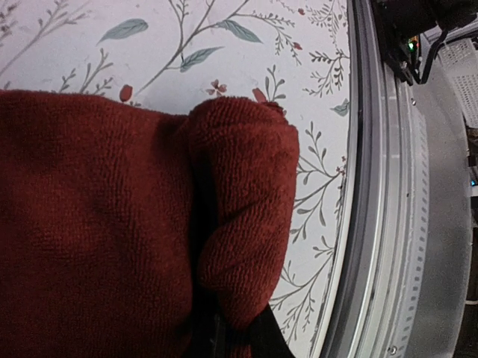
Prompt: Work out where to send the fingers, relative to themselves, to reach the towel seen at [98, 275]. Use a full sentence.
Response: Head 0.042 meters to the left, 0.032 meters up and 0.017 meters back.

